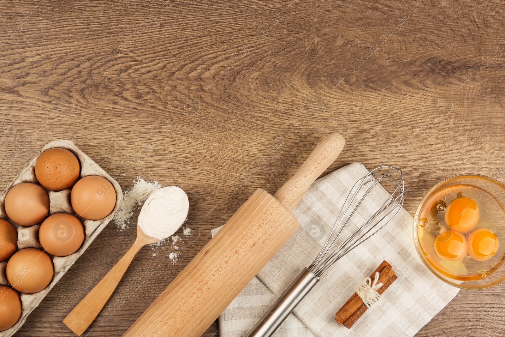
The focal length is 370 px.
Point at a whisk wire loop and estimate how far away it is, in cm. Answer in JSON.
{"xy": [365, 224], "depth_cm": 38.2}
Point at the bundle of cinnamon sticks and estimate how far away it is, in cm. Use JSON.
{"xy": [357, 301], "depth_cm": 36.6}
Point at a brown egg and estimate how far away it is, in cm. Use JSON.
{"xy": [30, 270], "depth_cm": 32.8}
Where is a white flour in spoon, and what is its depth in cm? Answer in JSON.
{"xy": [163, 212], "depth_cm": 35.9}
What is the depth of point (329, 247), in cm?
38.1
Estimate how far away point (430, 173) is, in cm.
41.1
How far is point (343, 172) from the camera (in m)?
0.394
